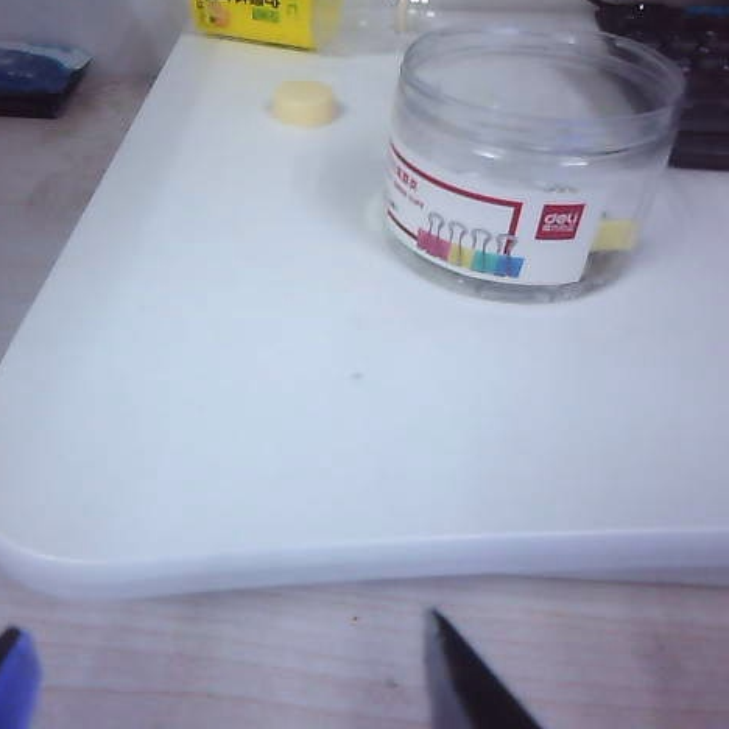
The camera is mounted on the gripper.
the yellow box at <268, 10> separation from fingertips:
42.5 cm
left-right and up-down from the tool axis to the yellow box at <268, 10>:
1.1 cm to the left, then 5.4 cm up
